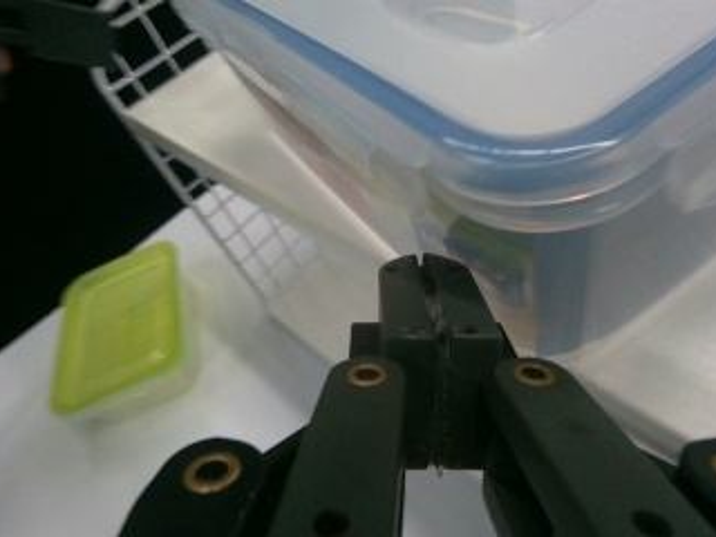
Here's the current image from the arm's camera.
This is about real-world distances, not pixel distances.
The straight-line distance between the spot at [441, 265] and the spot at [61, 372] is 381 mm.
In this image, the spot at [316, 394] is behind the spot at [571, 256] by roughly 266 mm.
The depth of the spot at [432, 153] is 79 mm.
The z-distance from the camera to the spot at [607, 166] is 69 mm.
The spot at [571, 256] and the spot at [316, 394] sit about 292 mm from each other.
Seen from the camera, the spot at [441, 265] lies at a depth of 113 mm.
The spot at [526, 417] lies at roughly 63 mm from the camera.
